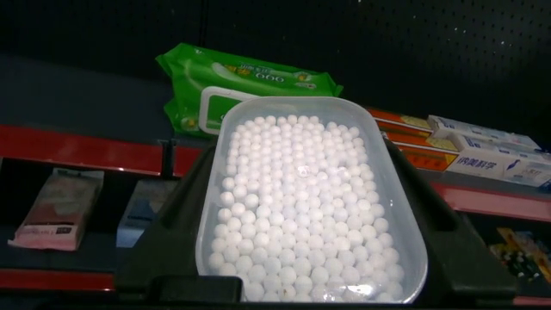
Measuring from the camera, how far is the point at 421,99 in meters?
0.695

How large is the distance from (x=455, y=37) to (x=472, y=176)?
1.047ft

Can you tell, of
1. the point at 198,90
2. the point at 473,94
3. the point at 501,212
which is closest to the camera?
the point at 198,90

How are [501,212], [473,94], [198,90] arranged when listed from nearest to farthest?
[198,90], [501,212], [473,94]

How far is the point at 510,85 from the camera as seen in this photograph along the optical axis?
68.1 centimetres

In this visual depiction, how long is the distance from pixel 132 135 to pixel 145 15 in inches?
11.98

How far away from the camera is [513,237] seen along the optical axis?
981mm

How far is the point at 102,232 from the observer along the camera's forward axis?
0.679 meters

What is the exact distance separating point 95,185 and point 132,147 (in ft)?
1.481

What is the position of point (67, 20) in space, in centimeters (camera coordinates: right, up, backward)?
(-38.0, 25.7, -53.9)

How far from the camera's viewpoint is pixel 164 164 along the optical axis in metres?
0.373

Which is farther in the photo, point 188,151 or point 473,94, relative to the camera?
point 473,94

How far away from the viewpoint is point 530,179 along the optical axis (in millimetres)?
488

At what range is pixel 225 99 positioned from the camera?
1.077 ft

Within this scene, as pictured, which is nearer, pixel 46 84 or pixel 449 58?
pixel 46 84

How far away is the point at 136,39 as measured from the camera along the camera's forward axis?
22.22 inches

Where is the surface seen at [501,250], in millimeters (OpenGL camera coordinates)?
(770, -311, -926)

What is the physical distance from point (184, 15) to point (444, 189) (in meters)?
0.554

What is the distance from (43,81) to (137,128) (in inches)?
6.30

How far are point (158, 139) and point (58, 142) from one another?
116 millimetres

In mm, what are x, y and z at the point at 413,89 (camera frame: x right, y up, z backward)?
(347, 160, -675)

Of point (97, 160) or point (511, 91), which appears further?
point (511, 91)

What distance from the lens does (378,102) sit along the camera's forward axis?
68.8cm
